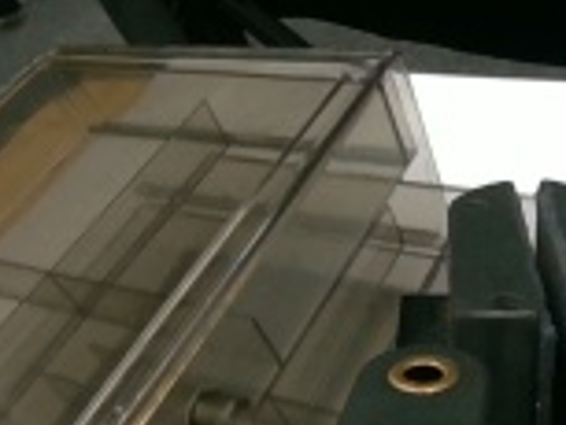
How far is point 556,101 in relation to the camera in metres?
0.34

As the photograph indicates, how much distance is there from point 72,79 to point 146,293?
10.1 cm

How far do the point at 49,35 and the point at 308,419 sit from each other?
2.21m

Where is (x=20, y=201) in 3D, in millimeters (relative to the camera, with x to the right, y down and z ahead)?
(-83, -3, 291)

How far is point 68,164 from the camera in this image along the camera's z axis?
29.8 cm

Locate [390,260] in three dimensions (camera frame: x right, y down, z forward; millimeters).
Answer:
(31, 14, 233)

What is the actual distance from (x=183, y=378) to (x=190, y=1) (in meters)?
1.34

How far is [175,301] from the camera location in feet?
0.57

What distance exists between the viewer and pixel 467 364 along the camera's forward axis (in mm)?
76

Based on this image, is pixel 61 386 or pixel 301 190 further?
pixel 61 386

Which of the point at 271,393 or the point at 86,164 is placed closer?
the point at 271,393

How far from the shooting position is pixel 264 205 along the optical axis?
189 millimetres

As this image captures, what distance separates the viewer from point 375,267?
0.23 metres

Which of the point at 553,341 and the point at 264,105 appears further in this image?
the point at 264,105

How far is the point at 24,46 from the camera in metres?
2.28

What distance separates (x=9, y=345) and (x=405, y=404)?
0.615 feet

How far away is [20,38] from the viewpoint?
233.8 cm

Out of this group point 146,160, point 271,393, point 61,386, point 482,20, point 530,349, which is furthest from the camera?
point 482,20

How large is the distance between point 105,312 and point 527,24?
1.01 metres

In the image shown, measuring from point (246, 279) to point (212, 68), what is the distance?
9.2 centimetres

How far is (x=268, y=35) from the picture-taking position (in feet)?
4.90

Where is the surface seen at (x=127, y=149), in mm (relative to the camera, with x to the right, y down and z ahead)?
(-50, -20, 292)

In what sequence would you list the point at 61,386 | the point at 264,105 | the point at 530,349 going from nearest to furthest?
1. the point at 530,349
2. the point at 61,386
3. the point at 264,105
